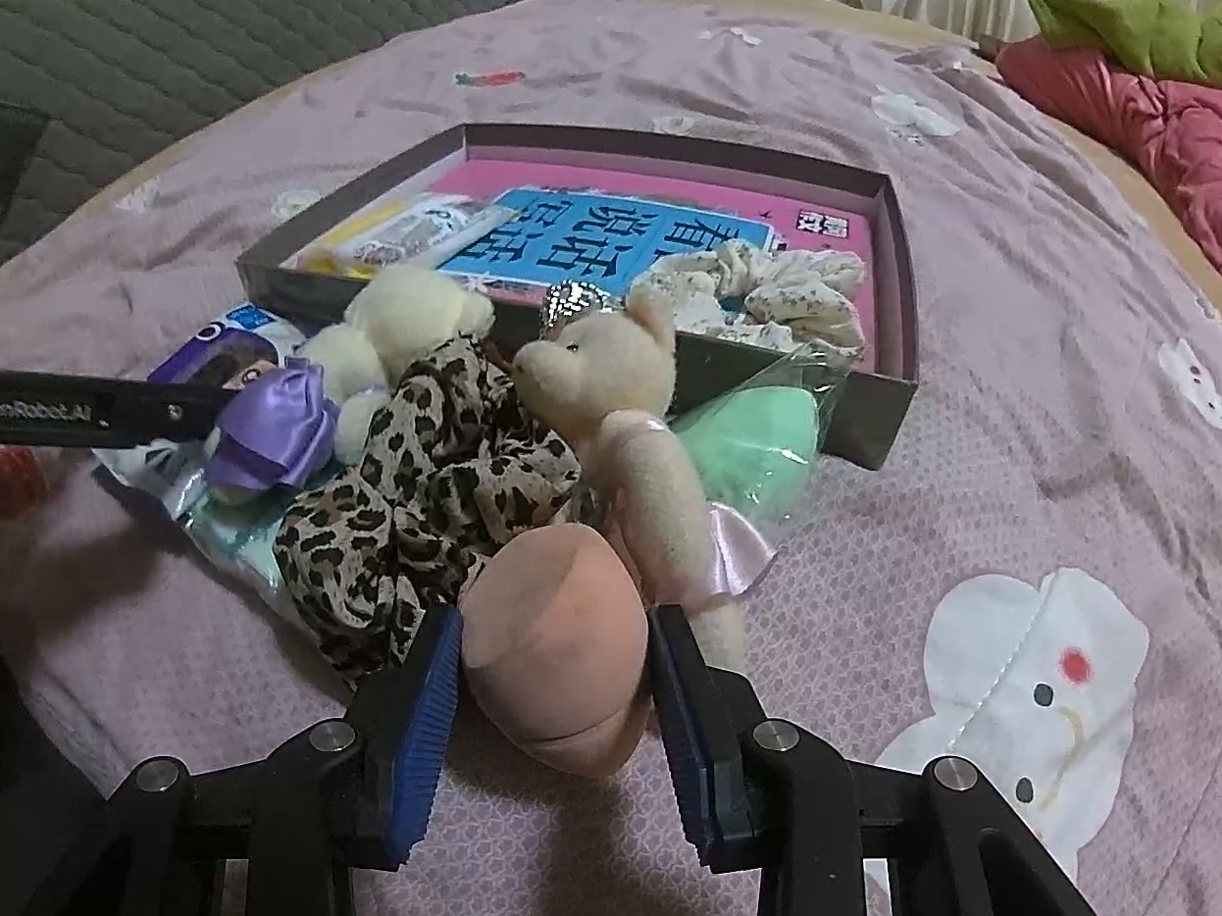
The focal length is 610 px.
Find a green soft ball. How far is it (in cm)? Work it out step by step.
Position in the image: (753, 439)
Edge pixels: (733, 391), (791, 509)
Size in the image = √((791 - 733)² + (509 - 391)²) = 131 px
True size ≈ 3.6 cm
Depth = focal length · true size / size in the image = 610 · 3.6 / 131 = 16.8 cm
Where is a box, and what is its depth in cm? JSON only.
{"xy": [878, 395], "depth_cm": 17.3}
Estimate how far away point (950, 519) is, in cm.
17.1
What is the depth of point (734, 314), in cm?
22.1
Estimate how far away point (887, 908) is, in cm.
10.2
